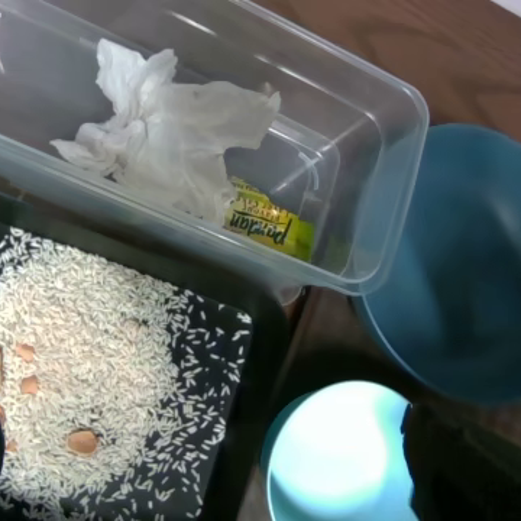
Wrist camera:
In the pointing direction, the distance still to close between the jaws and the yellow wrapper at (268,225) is 24.1cm.
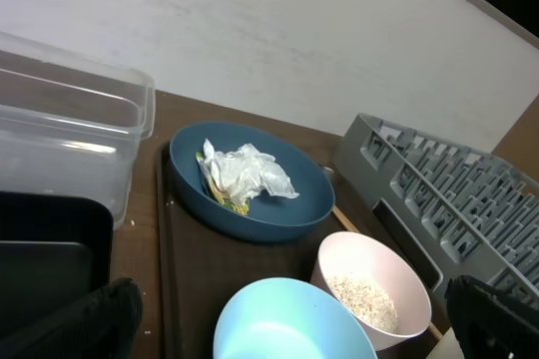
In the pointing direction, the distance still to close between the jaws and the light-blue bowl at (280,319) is 11.7cm.
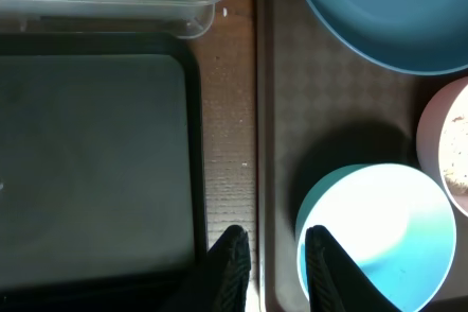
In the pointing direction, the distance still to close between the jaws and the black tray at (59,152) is 12.6cm.
